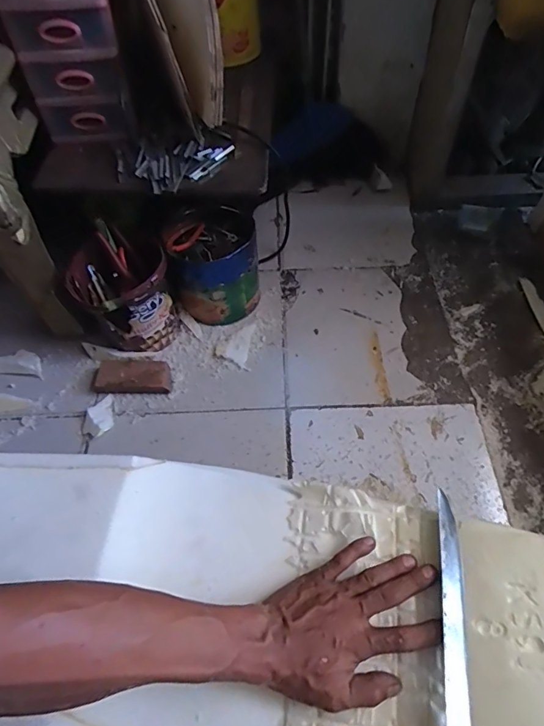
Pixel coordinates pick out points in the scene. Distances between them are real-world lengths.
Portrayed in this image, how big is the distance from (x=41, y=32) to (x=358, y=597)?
70.8 cm

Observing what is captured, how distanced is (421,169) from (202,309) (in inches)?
22.43

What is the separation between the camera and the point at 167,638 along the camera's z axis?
0.342 m

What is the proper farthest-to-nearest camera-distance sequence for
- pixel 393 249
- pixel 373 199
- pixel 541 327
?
pixel 373 199 → pixel 393 249 → pixel 541 327

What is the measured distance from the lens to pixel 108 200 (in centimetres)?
66.1

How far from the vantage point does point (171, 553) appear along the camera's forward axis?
1.543 feet

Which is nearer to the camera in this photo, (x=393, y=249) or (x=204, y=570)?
(x=204, y=570)

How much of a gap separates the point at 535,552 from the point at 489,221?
70.0 centimetres

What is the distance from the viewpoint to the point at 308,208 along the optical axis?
0.935 m

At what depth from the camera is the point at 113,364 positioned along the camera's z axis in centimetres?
72.5

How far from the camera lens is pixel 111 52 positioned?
574 millimetres

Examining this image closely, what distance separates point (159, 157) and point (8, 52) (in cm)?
20.2

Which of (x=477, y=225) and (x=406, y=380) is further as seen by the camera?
(x=477, y=225)

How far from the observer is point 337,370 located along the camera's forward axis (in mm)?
729

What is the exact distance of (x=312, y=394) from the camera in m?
0.705

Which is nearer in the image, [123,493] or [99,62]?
[123,493]

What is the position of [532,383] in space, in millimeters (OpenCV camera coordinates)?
(427, 32, 722)

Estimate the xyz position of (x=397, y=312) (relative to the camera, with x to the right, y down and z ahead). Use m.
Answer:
(0.227, -0.091, 0.797)

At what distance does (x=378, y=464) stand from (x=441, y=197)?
610 mm

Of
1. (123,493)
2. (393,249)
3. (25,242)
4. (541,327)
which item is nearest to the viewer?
(123,493)

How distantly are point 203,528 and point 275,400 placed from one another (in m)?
0.251

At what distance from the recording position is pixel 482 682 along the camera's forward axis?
0.392 m

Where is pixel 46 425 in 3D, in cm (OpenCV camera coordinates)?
(-33.8, 9.3, 68.9)
